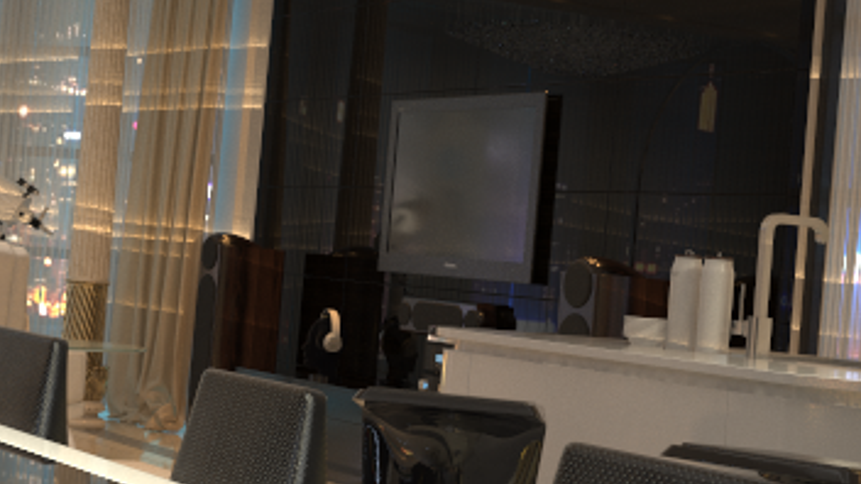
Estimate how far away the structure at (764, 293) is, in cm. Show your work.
Edges: (774, 213), (764, 355)
Actual size ~ 30.6 cm
Size in the image = sqrt((774 - 764)**2 + (355 - 213)**2) = 142 px
Focal length ~ 2170 px
Depth = focal length * actual size / size in the image = 2170 * 30.6 / 142 = 467.6 cm
